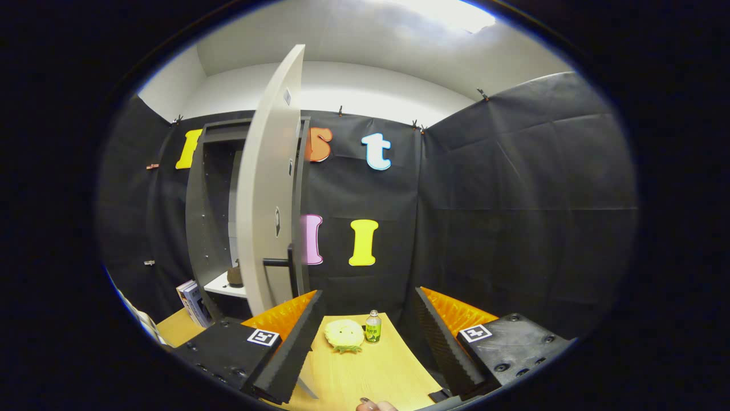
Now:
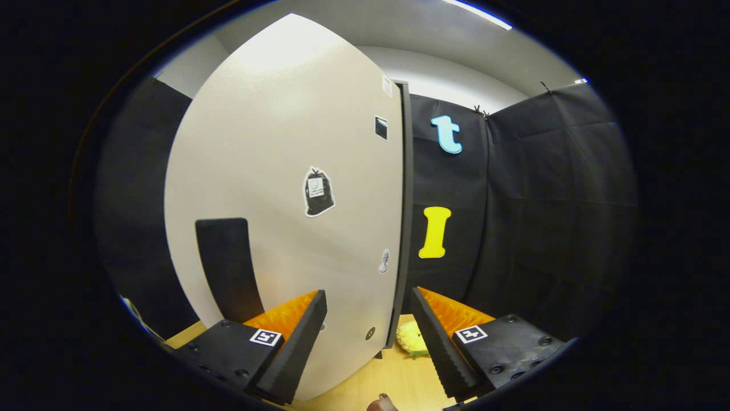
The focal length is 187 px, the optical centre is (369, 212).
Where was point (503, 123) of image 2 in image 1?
[437, 136]
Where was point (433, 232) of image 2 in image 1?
[361, 242]
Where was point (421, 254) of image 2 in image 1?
[351, 262]
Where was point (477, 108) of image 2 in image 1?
[414, 123]
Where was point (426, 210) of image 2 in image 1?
[353, 223]
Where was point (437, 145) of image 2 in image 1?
[364, 163]
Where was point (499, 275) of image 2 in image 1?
[432, 282]
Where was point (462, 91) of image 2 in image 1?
[406, 104]
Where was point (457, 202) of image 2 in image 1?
[384, 214]
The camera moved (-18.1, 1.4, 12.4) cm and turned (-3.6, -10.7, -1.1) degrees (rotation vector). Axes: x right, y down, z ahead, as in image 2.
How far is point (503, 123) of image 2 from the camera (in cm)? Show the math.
Same point in image 1: (437, 136)
Lens distortion: too large to triangulate
Depth by eye ≈ 77.0 cm
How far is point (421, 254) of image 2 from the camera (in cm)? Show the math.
Same point in image 1: (351, 262)
Lens distortion: too large to triangulate
Depth by eye ≈ 91.6 cm
